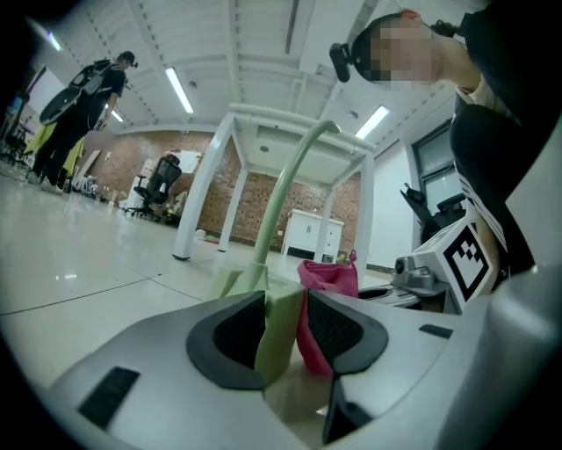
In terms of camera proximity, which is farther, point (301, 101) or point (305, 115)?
point (305, 115)

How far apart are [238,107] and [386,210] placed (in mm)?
2908

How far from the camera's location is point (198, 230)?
1691 mm

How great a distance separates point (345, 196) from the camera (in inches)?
120.81

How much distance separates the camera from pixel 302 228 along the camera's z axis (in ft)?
7.548

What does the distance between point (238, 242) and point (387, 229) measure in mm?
2929

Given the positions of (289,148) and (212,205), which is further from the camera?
(212,205)

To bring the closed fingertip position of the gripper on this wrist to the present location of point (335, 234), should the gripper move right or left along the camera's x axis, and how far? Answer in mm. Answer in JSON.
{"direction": "right", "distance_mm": 923}

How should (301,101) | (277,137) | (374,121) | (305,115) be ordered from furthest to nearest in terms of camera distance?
(305,115) → (301,101) → (374,121) → (277,137)

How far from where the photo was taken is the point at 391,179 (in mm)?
2277

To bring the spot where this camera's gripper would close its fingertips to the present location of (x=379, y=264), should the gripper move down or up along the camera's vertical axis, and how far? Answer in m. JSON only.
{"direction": "down", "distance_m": 0.708}

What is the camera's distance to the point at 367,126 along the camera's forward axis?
187.5 cm

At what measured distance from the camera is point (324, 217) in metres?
1.068

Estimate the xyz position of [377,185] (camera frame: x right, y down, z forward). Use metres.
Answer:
(2.134, -0.923, 2.707)

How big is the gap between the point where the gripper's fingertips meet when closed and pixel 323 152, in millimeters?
694

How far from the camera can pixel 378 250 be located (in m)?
2.294

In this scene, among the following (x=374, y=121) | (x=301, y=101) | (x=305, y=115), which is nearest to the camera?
(x=374, y=121)

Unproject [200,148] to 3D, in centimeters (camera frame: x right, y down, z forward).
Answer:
(-210.0, -187.2, 267.2)

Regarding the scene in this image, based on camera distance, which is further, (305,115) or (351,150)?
(305,115)

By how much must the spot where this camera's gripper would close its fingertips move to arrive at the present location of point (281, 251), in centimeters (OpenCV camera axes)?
(-10.2, 47.3, 246.7)

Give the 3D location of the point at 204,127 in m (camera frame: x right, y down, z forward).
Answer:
(-2.197, -2.632, 2.747)

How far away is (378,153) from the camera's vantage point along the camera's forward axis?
2638mm

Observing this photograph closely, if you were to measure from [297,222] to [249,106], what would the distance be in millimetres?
1903

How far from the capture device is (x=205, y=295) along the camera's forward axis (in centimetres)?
26.1

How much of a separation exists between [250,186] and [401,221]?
3002 mm

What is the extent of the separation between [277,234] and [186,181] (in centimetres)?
240.5

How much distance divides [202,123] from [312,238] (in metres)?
4.184
